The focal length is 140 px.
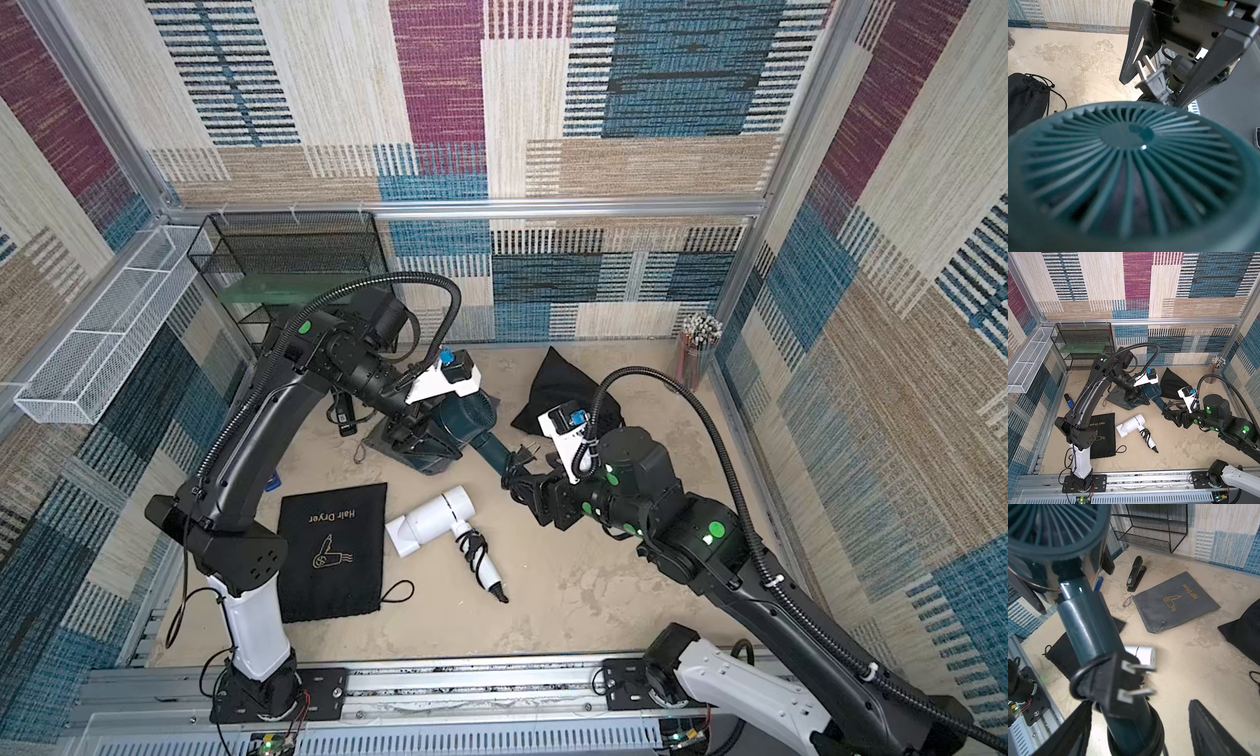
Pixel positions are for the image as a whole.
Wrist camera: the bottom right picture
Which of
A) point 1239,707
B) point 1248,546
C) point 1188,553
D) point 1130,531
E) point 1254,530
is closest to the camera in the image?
point 1239,707

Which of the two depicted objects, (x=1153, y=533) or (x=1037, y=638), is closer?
(x=1037, y=638)

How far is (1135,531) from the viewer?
75.5 cm

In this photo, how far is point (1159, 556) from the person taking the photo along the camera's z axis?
0.706m

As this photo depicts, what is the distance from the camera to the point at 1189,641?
0.428 metres

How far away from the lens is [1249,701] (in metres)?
0.316

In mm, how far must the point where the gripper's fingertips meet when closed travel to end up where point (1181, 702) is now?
305

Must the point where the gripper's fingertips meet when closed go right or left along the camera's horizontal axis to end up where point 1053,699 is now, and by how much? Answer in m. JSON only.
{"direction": "left", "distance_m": 0.254}

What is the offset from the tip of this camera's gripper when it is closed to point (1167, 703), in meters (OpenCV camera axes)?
(0.081, 0.125, 0.264)

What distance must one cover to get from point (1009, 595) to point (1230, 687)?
2.772 feet

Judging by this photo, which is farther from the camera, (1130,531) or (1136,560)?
(1130,531)

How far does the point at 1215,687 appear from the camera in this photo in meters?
0.348

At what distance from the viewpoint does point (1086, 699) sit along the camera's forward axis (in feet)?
0.306

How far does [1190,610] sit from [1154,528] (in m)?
0.448

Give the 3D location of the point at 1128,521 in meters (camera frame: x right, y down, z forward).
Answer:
(-0.026, -0.538, 0.745)

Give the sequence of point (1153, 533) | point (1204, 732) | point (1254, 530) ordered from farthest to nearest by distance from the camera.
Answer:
point (1153, 533), point (1254, 530), point (1204, 732)

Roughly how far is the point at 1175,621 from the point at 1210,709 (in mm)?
252

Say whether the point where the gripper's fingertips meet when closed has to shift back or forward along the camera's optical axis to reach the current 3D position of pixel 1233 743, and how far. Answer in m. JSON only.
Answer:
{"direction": "back", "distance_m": 0.035}

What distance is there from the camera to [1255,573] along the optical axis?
511 millimetres

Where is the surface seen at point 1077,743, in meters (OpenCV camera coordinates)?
(-0.030, 0.057, 0.078)

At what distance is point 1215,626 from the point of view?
432mm

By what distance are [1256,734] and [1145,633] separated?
0.353 metres

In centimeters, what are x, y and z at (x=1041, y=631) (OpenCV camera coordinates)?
(-40.8, 0.7, 64.6)

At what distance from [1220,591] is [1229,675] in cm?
28.5

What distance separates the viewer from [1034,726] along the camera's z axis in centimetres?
42.5

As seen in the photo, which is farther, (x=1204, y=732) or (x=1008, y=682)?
(x=1008, y=682)

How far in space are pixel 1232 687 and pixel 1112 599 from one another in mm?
513
